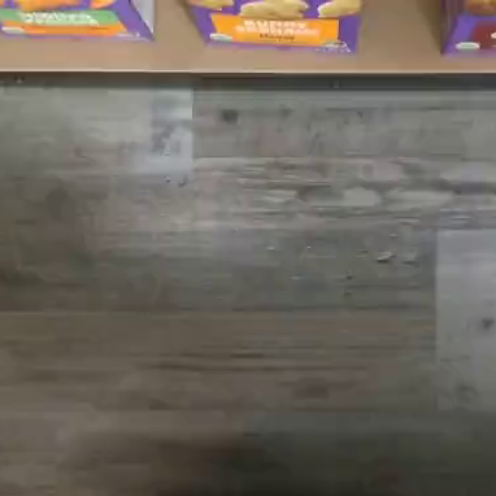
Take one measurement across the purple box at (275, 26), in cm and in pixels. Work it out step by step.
True size: about 13.8 cm
Edges: (198, 26), (359, 26)
Size in the image = 359 - 198 = 161 px
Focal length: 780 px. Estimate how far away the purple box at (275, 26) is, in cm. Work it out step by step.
Depth = focal length * true size / size in the image = 780 * 13.8 / 161 = 66.9 cm
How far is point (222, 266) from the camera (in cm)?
79.4
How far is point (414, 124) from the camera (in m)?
0.790
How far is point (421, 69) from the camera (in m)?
0.722
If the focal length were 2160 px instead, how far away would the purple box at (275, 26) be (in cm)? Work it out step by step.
Depth = focal length * true size / size in the image = 2160 * 13.8 / 161 = 185.1 cm
